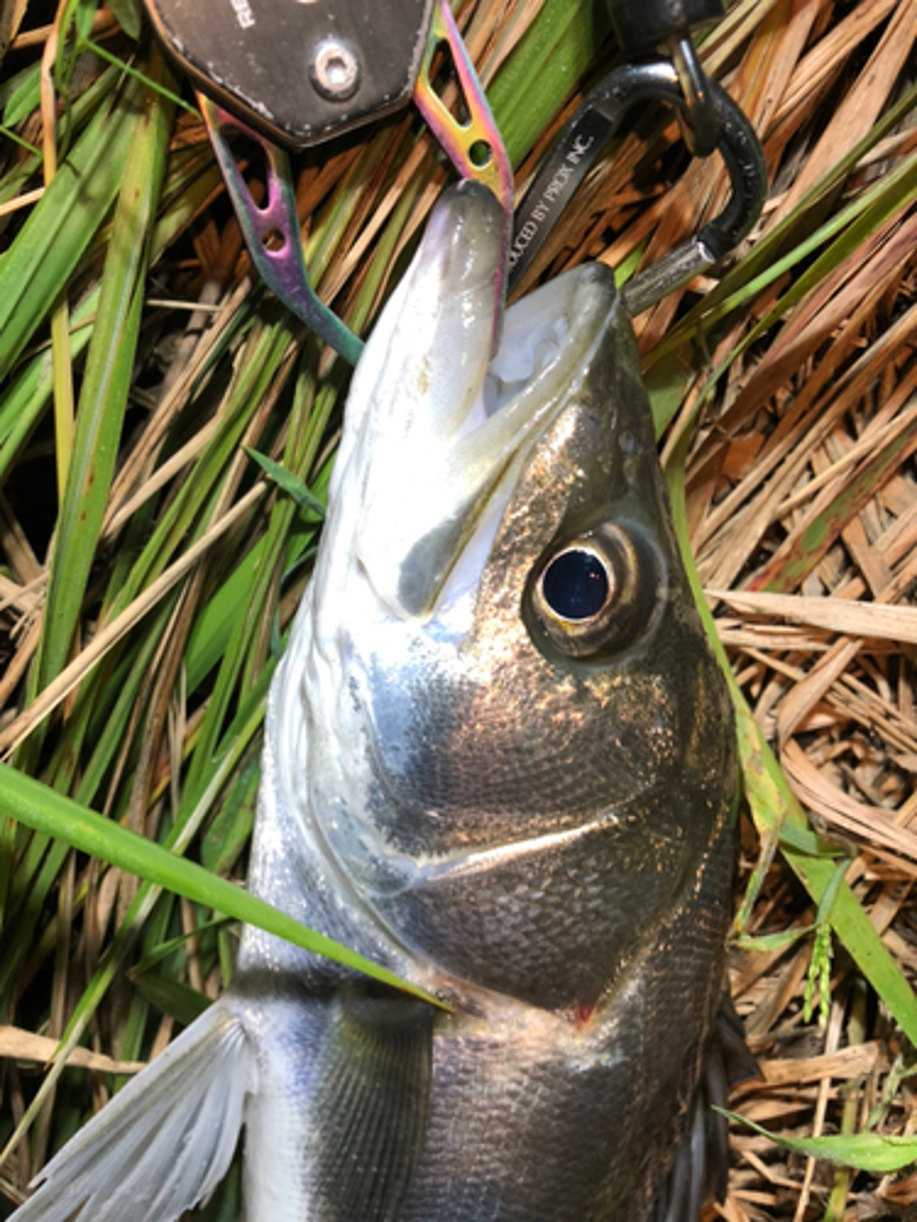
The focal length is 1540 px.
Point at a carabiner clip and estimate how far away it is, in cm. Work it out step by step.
Location: (590, 150)
Opposite edges: (517, 216), (756, 140)
Size in the image = √((756 - 517)² + (216 - 140)²) = 251 px
Physical size ≈ 4.2 cm
Depth = focal length × physical size / size in the image = 1540 × 4.2 / 251 = 25.8 cm
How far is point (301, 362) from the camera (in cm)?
26.7
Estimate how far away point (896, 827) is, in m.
0.343
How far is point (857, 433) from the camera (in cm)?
34.0
